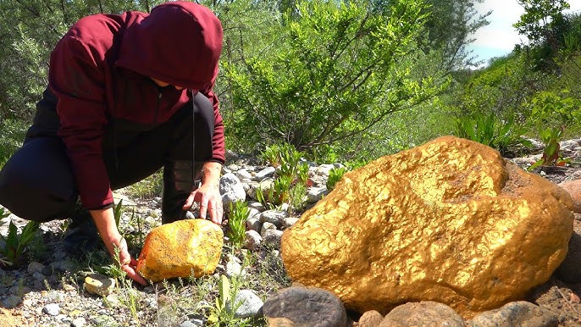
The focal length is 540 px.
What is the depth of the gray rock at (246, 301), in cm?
237.7
